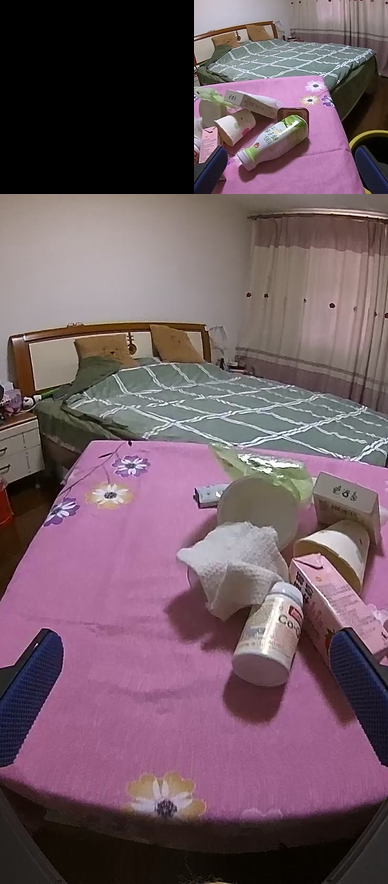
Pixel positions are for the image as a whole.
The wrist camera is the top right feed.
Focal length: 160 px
Looking through the camera, the drink bottle at (277, 141) is about 0.28m away.
The width of the drink bottle at (277, 141) is 0.06m.
